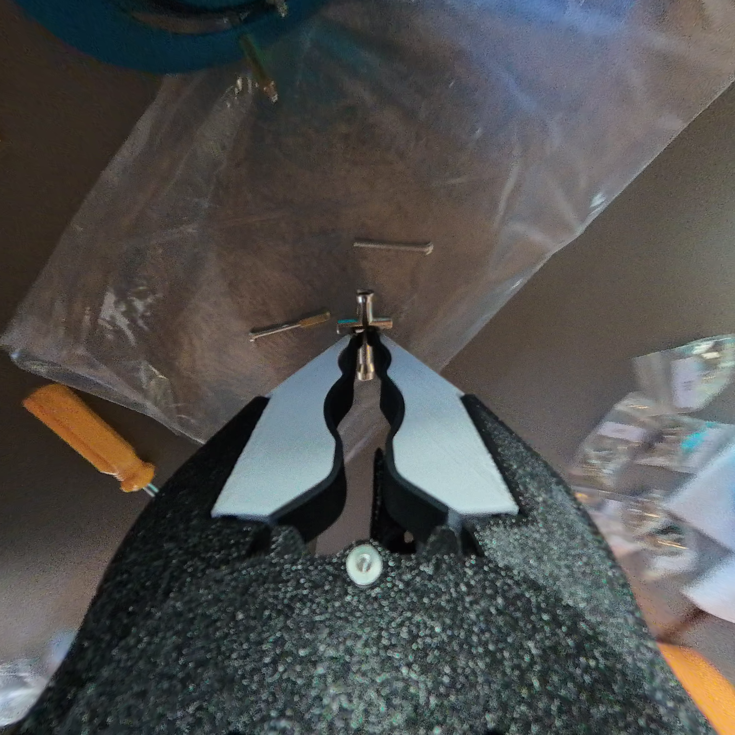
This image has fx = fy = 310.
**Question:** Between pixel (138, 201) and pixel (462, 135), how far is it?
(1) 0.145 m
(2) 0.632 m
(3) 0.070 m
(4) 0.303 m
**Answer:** 1

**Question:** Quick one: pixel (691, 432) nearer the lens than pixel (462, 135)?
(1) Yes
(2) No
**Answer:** 2

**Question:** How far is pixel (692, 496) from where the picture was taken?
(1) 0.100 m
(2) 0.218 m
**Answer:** 2

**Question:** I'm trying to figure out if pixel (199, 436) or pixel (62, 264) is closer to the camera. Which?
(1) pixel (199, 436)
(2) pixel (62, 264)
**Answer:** 2

